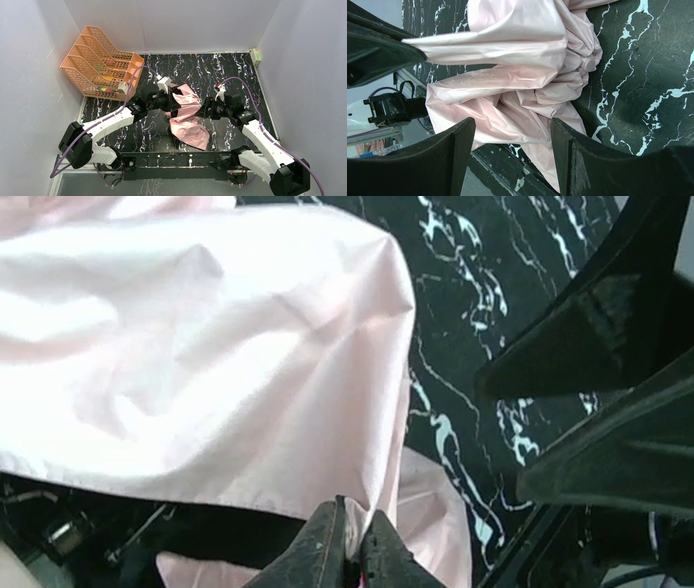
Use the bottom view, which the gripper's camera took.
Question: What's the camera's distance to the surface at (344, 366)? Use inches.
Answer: about 7.3 in

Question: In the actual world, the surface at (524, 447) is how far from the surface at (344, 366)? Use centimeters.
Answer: about 29.8 cm

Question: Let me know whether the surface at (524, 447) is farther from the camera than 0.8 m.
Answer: no

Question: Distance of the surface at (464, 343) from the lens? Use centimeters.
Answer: about 42.7 cm

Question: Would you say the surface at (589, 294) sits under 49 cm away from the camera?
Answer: yes

